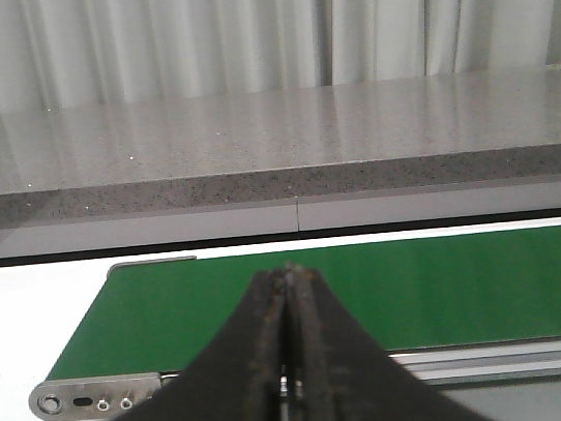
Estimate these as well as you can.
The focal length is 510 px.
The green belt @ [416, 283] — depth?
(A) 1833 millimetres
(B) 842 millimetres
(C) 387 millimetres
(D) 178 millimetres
(C)
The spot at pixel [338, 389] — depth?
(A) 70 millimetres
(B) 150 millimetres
(A)
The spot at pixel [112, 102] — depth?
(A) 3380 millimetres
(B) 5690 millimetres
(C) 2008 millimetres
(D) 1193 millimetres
(D)
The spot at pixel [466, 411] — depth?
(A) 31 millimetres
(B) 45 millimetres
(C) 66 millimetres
(C)
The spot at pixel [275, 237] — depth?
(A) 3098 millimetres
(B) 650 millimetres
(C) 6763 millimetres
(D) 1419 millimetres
(B)
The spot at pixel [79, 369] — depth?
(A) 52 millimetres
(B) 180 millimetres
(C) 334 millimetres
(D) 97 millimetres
(C)
